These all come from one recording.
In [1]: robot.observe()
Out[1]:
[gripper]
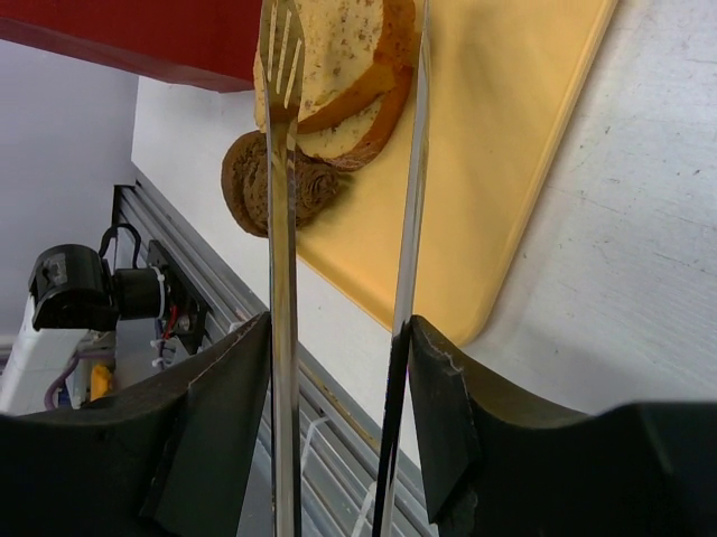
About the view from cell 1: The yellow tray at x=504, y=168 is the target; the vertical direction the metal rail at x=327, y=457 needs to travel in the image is up.
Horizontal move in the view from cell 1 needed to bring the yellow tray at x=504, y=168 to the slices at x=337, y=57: left.
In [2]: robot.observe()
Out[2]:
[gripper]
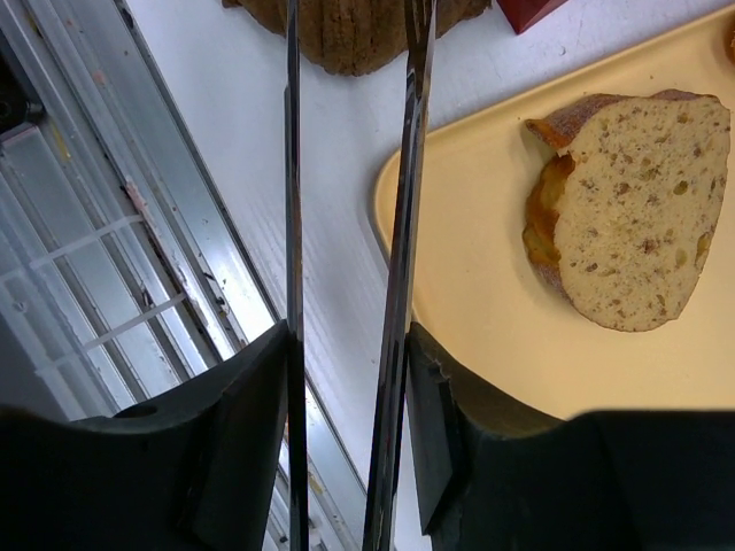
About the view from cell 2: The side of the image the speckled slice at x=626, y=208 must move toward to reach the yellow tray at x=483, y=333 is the left.
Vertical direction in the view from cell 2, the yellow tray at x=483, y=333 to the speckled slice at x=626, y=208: up.
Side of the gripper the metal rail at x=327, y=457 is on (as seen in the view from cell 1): left
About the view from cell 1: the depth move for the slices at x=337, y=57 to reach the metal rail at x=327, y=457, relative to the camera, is farther
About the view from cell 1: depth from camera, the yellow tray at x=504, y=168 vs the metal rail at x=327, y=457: closer
